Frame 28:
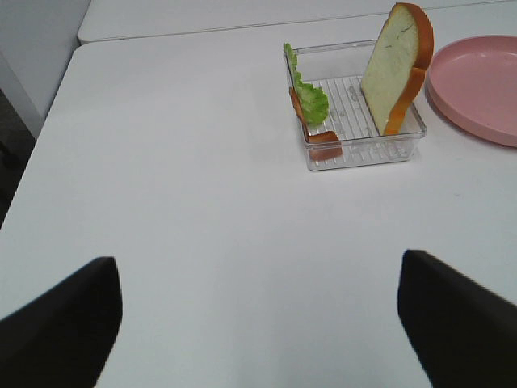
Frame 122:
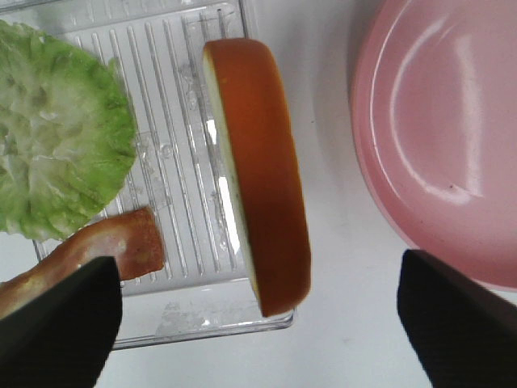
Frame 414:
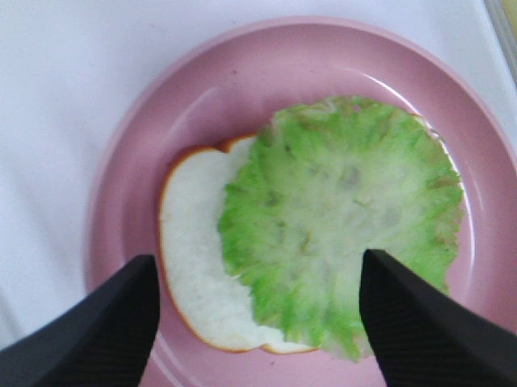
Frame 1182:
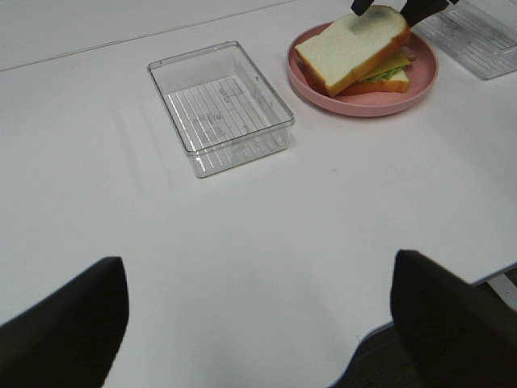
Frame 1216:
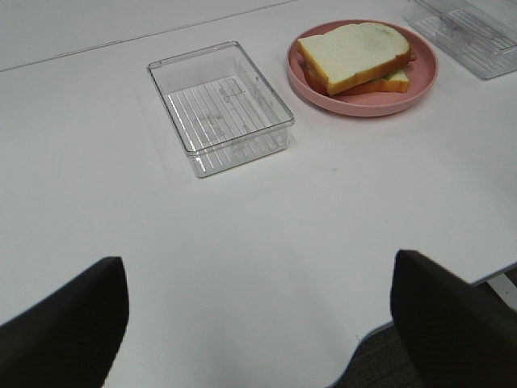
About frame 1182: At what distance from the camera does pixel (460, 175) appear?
Roughly 0.460 meters from the viewpoint.
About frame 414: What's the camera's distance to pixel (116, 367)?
About 0.088 meters from the camera.
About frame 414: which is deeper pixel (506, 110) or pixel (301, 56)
Pixel (506, 110) is the farther one.
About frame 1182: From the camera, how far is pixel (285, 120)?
Somewhere near 0.482 meters.
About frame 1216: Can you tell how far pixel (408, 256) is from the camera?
Roughly 0.111 meters from the viewpoint.
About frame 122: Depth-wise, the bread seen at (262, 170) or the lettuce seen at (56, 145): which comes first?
Closer: the bread
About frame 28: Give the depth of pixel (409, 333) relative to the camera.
Approximately 0.115 meters.
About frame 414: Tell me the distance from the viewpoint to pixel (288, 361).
It's roughly 0.201 meters from the lens.
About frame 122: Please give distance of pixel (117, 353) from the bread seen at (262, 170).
It comes to 0.232 meters.
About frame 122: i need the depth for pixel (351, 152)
Around 0.248 meters.
